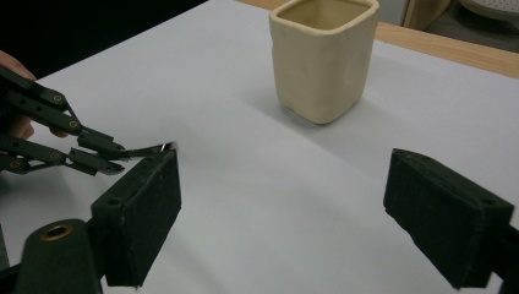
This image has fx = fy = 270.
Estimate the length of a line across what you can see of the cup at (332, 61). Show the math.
True span ~ 9.3 cm
Edge pixels: (273, 61), (369, 61)
Apparent span = 369 - 273 = 96 px
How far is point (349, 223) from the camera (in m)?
0.215
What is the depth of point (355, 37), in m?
0.224
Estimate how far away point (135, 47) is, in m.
0.491
